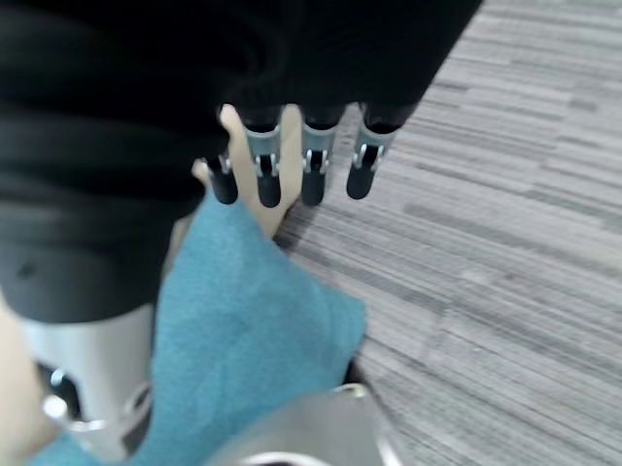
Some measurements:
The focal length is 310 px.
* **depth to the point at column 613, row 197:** 51.0 cm
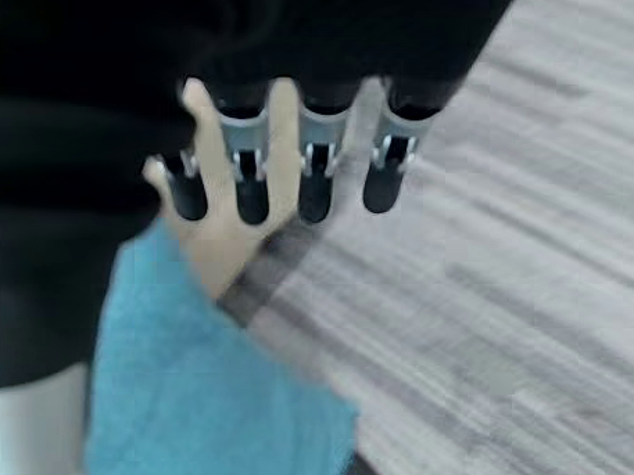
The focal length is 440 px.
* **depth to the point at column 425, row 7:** 7.3 cm
